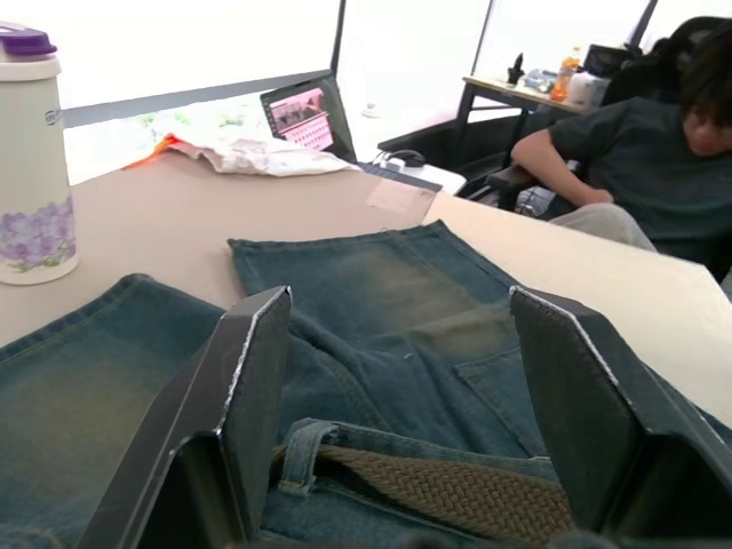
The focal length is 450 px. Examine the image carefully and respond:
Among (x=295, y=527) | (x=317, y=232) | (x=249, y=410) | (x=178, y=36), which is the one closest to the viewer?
(x=249, y=410)

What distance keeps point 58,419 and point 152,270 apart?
0.530 feet

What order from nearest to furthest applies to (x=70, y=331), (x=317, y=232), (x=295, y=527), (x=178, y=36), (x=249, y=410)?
(x=249, y=410) → (x=295, y=527) → (x=70, y=331) → (x=317, y=232) → (x=178, y=36)

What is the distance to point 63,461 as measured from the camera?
0.24 meters

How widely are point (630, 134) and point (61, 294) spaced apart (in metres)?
1.15

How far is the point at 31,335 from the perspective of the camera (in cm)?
30.8

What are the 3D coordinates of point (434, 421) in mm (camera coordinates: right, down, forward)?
(44, 95, 288)

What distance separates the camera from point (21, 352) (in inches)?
11.63

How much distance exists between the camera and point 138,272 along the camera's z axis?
0.38 m

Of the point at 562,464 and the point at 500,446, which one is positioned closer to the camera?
the point at 562,464

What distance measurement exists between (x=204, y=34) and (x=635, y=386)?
0.97 m

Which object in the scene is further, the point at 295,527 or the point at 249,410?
the point at 295,527

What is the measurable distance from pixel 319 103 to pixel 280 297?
2.993ft

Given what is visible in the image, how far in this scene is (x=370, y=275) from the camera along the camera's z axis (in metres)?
0.44

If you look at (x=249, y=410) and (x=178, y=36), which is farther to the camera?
(x=178, y=36)

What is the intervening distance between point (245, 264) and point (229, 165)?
222mm

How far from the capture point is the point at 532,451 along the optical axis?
280 millimetres

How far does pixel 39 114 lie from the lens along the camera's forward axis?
285mm

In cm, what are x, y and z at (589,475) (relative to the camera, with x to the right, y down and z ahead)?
(3.4, 3.1, 6.8)

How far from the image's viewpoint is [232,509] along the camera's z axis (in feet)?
0.21

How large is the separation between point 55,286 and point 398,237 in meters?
0.33

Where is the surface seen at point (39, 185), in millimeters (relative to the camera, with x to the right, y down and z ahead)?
(-222, -59, 304)

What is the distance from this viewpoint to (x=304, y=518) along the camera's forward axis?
0.741 ft
